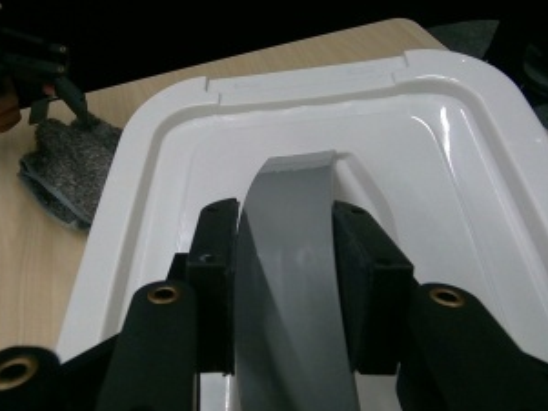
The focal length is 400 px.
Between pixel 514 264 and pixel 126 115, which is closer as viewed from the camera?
pixel 514 264

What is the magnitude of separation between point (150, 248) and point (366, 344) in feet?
0.29

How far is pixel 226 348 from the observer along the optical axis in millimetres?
72

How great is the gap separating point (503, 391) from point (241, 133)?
134 mm

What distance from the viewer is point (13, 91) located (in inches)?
13.76

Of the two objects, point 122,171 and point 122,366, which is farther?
point 122,171

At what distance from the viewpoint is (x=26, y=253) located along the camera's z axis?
0.34 m

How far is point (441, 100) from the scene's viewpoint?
6.85 inches

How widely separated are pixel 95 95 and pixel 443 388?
0.53 m

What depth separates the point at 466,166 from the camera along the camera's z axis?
0.470 ft

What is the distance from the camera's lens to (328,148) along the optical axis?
15.6cm

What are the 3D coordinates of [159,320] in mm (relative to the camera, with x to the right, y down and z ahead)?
(-18, 18, 59)

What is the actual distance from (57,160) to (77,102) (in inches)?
3.34

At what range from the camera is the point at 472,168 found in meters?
0.14

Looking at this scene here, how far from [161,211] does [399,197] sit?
84 millimetres

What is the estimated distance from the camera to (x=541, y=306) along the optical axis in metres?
0.10

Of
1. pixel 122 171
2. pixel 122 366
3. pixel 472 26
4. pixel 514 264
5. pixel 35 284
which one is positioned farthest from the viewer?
pixel 472 26

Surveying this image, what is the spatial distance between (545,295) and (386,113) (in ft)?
0.31

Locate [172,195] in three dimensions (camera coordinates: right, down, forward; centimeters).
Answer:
(-3.9, -0.4, 14.8)

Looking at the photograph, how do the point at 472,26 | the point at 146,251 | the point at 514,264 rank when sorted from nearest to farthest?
the point at 514,264 → the point at 146,251 → the point at 472,26

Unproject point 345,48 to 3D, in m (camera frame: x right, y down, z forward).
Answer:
(0.093, -0.209, 0.530)

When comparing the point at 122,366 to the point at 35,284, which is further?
the point at 35,284

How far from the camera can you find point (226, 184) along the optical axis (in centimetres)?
14.5
